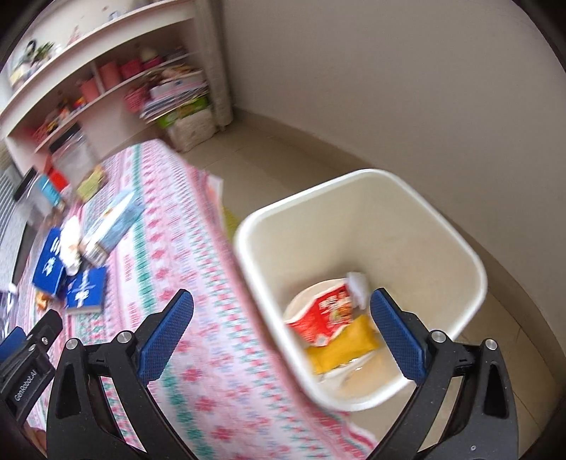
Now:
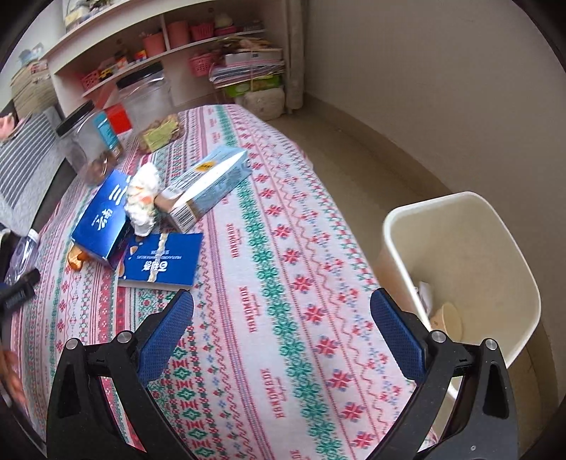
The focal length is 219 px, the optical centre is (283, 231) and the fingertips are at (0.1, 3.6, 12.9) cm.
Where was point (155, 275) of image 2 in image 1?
[82, 302]
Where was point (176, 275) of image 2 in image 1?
[93, 300]
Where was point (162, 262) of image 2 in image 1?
[85, 291]
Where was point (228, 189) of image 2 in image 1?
[126, 226]
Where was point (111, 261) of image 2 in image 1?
[61, 297]
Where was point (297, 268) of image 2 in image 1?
[165, 283]
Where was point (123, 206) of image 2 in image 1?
[59, 254]
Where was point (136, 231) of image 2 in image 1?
[67, 272]
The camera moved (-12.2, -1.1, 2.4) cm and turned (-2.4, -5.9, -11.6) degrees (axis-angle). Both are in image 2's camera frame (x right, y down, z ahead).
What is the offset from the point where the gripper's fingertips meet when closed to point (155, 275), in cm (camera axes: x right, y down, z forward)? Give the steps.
Same point in image 1: (82, 302)
Lens distortion: too large to triangulate
Depth by eye ≈ 16.9 cm
Right of the camera ≈ -11.5 cm
Down from the camera ≈ 4.0 cm
Offset = (right, down, depth) - fingertips = (-11.5, 4.0, 16.9) - (0.1, 3.6, 12.9) = (-11.6, 0.4, 4.0) cm
Between the fingers? no
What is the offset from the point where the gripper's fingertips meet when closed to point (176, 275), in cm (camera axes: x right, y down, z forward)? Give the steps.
Same point in image 1: (93, 300)
Lens distortion: too large to triangulate
Depth by eye ≈ 17.0 cm
Right of the camera ≈ -9.3 cm
Down from the camera ≈ 3.8 cm
Offset = (right, down, depth) - fingertips = (-9.3, 3.8, 17.0) - (0.1, 3.6, 12.9) = (-9.4, 0.2, 4.1) cm
Between the fingers? no
